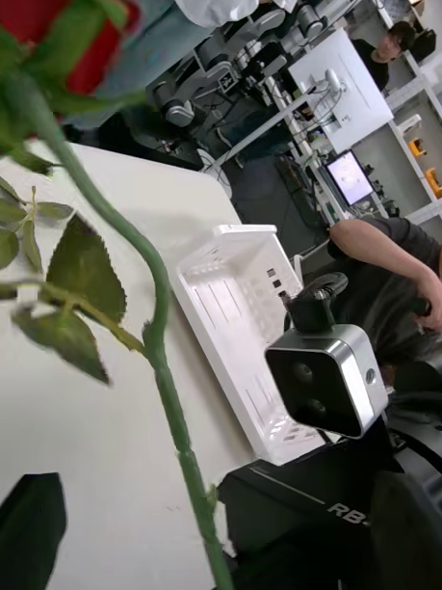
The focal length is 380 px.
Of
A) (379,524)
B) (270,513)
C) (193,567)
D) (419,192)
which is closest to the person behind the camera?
(379,524)

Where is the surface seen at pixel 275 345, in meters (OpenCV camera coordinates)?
(0.024, 0.022, 0.166)

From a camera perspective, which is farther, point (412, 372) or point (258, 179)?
point (258, 179)

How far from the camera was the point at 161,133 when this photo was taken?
6.906ft

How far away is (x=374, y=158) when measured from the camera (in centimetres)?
482.2

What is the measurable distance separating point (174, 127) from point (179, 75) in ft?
0.996

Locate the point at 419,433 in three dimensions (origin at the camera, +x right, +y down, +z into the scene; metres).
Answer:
(0.096, 0.067, 0.181)

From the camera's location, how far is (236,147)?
2648 mm

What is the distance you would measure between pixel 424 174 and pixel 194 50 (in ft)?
12.144

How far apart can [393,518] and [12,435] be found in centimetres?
31.5

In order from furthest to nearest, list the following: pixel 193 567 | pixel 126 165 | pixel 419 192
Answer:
pixel 419 192, pixel 126 165, pixel 193 567

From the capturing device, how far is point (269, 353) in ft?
0.553

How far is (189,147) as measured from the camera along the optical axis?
2318 mm

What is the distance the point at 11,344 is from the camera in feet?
1.132

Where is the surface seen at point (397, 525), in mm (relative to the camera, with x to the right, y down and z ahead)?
(42, 55, 88)

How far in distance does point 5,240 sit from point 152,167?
0.382 meters

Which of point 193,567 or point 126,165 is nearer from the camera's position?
point 193,567

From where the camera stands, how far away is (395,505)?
3.60 inches

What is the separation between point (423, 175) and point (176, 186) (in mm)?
4757

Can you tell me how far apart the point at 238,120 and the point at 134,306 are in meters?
2.803

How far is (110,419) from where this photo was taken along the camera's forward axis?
39.3 centimetres

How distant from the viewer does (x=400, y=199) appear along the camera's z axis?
479.0cm

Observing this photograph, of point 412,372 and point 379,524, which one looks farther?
point 412,372
